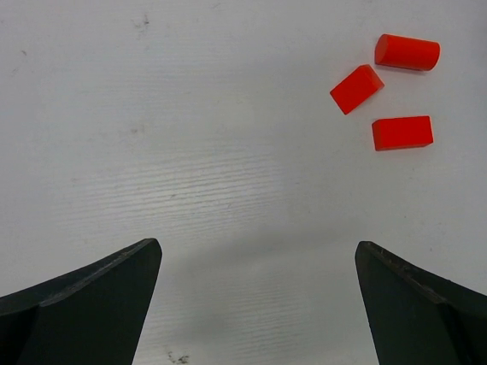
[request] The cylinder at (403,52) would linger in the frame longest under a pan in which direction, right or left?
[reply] right
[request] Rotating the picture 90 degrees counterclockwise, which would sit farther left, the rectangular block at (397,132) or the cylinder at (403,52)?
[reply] the cylinder
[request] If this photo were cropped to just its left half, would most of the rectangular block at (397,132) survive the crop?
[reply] no
